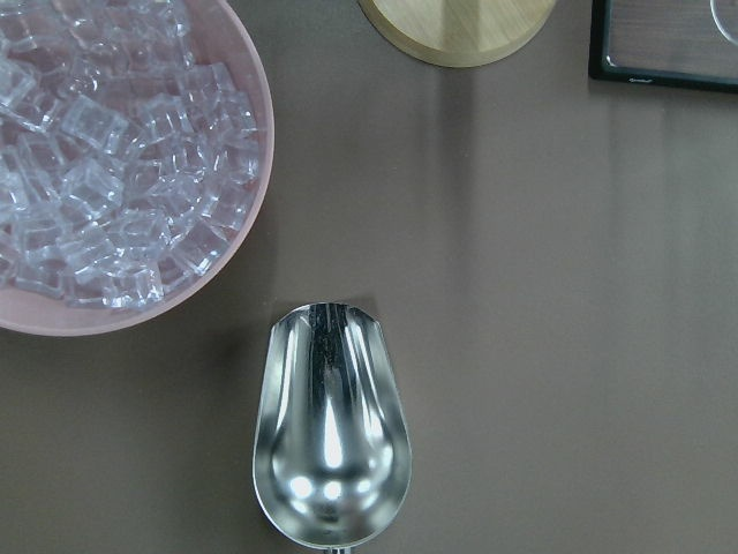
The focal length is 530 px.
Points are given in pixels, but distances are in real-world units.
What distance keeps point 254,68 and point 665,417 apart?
0.36m

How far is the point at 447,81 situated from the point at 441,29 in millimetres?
34

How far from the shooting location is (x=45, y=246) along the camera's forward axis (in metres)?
0.28

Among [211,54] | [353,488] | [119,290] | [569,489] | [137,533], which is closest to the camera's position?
[119,290]

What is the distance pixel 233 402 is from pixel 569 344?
0.783 feet

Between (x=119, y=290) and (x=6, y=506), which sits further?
(x=6, y=506)

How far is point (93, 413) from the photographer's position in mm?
352

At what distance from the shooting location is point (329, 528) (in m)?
0.32

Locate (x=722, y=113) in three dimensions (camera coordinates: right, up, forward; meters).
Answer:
(0.259, 0.119, 0.390)

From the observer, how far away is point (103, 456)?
0.35 metres

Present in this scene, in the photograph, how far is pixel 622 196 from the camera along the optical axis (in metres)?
0.38

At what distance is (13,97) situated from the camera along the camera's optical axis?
28.6 centimetres

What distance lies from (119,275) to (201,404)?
4.58 inches

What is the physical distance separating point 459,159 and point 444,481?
0.742 feet

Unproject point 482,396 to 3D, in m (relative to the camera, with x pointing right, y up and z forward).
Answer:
(0.079, -0.086, 0.377)

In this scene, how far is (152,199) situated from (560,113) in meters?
0.28

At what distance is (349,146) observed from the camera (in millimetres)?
365

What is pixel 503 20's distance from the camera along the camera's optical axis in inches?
14.32

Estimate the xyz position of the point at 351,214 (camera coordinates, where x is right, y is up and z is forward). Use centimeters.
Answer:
(-1.3, 4.2, 36.6)

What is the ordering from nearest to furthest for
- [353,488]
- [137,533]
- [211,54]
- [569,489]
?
[211,54] → [353,488] → [137,533] → [569,489]

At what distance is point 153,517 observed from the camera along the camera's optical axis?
35.6 cm

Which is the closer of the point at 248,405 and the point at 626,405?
the point at 248,405

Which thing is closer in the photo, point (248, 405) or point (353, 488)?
point (353, 488)
